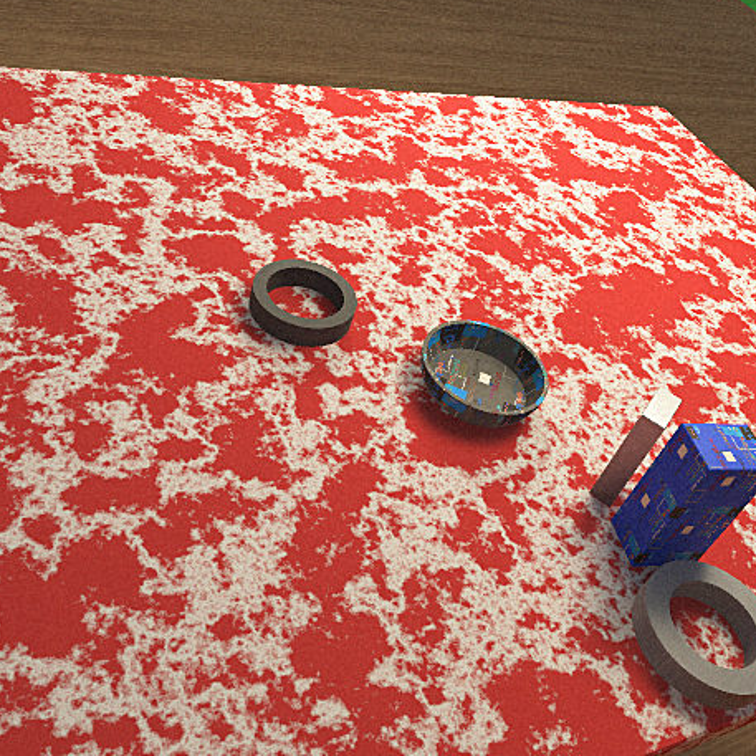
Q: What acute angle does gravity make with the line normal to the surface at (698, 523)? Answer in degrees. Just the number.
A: 90
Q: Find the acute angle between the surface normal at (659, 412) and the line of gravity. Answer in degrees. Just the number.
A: 1
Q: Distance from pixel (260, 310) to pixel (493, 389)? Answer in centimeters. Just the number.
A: 23.5
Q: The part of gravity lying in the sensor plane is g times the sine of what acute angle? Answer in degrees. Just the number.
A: 48
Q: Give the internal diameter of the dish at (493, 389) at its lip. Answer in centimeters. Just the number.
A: 11.8
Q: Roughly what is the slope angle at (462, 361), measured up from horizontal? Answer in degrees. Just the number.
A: 0
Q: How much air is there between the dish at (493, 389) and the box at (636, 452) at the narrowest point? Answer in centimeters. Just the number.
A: 8.0
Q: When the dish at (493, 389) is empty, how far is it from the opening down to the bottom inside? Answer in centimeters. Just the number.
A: 2.7
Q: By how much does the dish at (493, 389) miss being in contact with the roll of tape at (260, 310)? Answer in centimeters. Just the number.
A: 7.2
